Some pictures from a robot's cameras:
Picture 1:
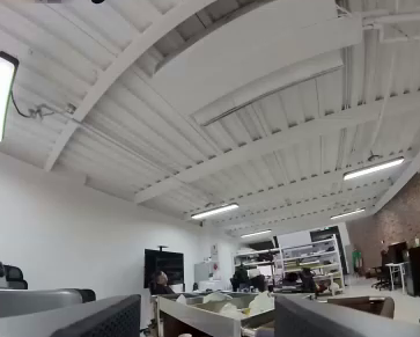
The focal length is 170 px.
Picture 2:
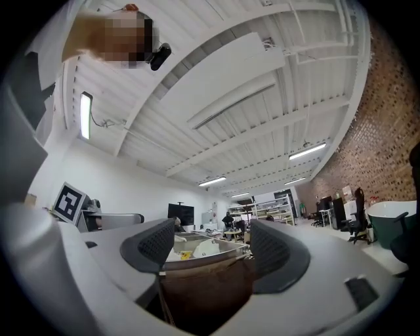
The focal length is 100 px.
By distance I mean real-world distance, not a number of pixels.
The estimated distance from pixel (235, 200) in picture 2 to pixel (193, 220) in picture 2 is 2.50 m.
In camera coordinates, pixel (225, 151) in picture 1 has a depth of 2.76 m.
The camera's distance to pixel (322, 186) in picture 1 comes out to 3.95 m.
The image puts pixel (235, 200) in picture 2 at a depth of 5.17 m.
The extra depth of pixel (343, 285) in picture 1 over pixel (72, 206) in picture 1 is 1.34 m.
